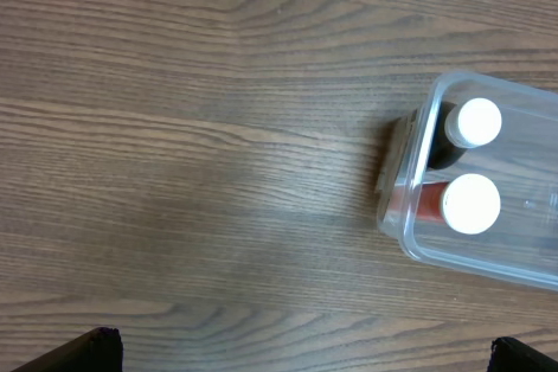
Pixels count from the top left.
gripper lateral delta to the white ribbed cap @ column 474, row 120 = right: 10.7 centimeters
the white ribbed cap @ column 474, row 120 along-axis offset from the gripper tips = 17.0 centimeters
